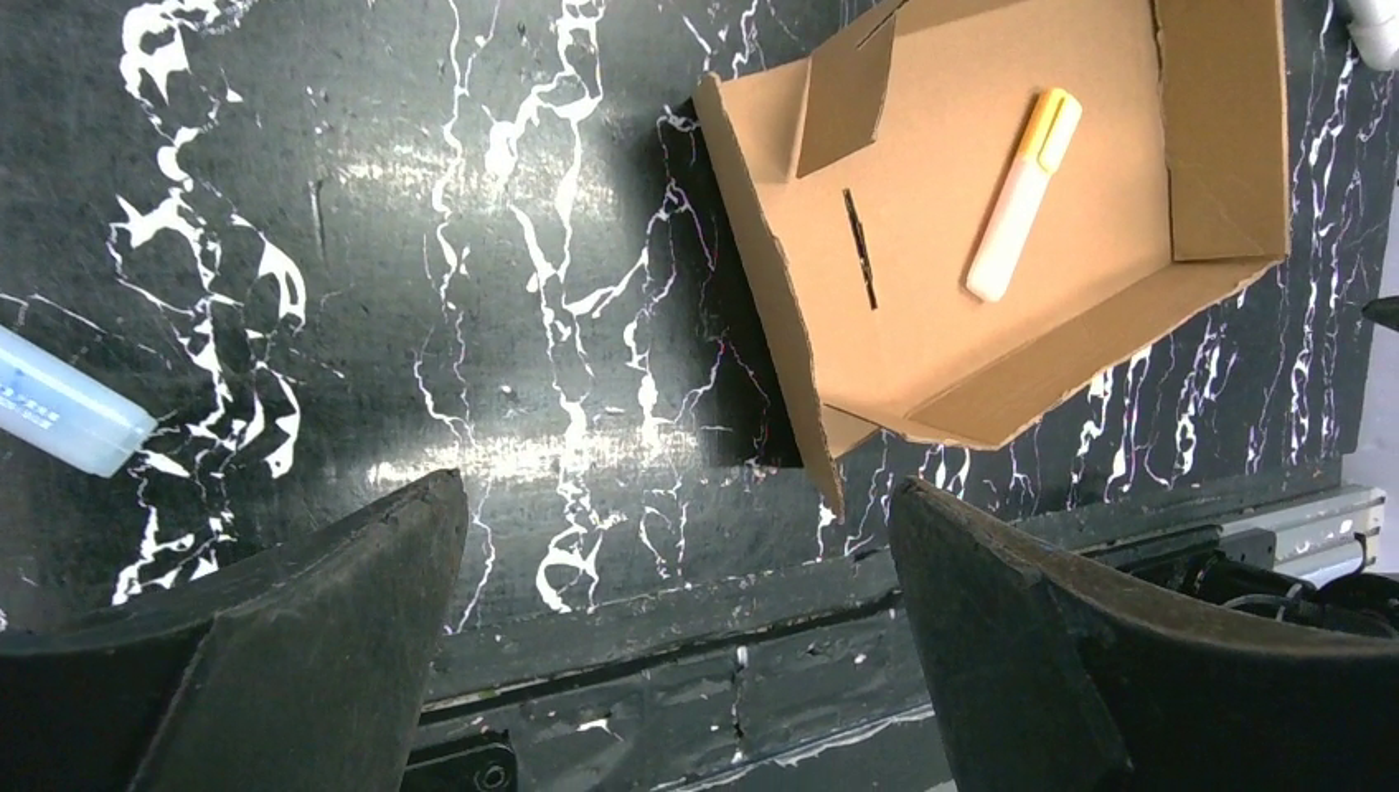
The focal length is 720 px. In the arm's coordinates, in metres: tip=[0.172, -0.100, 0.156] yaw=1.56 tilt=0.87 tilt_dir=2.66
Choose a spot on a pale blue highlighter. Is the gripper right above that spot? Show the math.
Pale blue highlighter: pixel (65, 413)
Where the gripper would land: (502, 404)
Offset right in the image ≈ -0.130 m
Offset up in the image ≈ 0.007 m
Image right, in the arm's axes = (cos(yaw), sin(yaw)) = (cos(1.56), sin(1.56)) = (0.011, 1.000)
Image up, in the arm's axes = (-sin(yaw), cos(yaw)) = (-1.000, 0.011)
Move = offset right × image right + offset up × image up = -0.130 × (0.011, 1.000) + 0.007 × (-1.000, 0.011) = (-0.008, -0.130) m
Target = tip + move = (0.172, -0.100) + (-0.008, -0.130) = (0.164, -0.230) m
Length of the move = √((-0.008)² + (-0.130)²) = 0.130 m
Lined up (within 0.02 m)? 0.130 ≥ 0.02, so no
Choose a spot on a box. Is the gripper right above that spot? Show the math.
Box: pixel (794, 132)
Where the gripper would land: (502, 404)
Offset right in the image ≈ 0.131 m
Offset up in the image ≈ 0.114 m
Image right, in the arm's axes = (cos(yaw), sin(yaw)) = (cos(1.56), sin(1.56)) = (0.011, 1.000)
Image up, in the arm's axes = (-sin(yaw), cos(yaw)) = (-1.000, 0.011)
Move = offset right × image right + offset up × image up = 0.131 × (0.011, 1.000) + 0.114 × (-1.000, 0.011) = (-0.113, 0.132) m
Target = tip + move = (0.172, -0.100) + (-0.113, 0.132) = (0.059, 0.032) m
Length of the move = √((-0.113)² + 0.132²) = 0.174 m
Lined up (within 0.02 m)? 0.174 ≥ 0.02, so no
